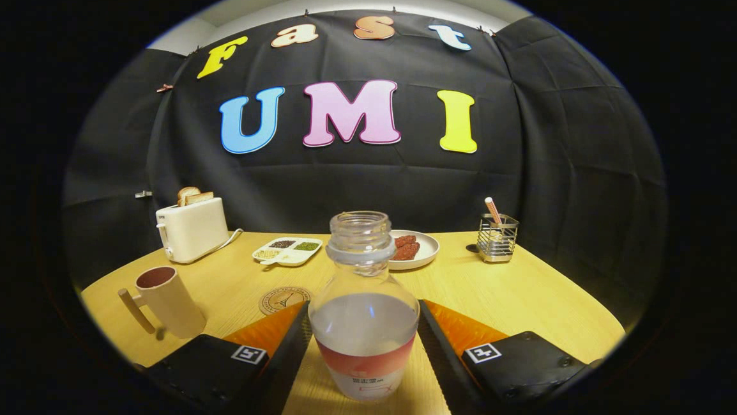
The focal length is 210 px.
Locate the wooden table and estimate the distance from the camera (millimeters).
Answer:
(529, 300), 234 millimeters

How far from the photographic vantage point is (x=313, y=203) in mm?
731

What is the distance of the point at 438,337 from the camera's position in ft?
0.28

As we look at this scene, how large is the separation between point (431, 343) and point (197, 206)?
610 millimetres

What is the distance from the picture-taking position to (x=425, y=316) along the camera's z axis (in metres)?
0.11

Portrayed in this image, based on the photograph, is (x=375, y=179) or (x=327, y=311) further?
(x=375, y=179)

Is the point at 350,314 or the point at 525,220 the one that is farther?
the point at 525,220

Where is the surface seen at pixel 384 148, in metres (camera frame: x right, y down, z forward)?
(0.054, -0.234, 0.698)

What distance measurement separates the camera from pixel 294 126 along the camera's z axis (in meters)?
0.69

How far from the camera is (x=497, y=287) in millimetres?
295

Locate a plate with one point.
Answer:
(424,252)

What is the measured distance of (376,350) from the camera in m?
0.09

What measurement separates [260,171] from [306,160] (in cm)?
19.6

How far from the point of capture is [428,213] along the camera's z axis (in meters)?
0.73

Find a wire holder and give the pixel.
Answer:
(497, 238)

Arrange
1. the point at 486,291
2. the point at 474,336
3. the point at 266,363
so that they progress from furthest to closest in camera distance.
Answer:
the point at 486,291 → the point at 474,336 → the point at 266,363

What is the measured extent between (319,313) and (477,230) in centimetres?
78.9

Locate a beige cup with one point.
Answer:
[168, 300]

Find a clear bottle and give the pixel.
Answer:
(363,313)

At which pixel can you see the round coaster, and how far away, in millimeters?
[281, 299], 265 millimeters

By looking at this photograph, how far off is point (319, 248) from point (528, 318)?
0.46 m

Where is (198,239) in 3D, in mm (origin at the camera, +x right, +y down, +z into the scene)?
(-462, 90, 422)

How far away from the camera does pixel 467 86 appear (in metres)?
0.66
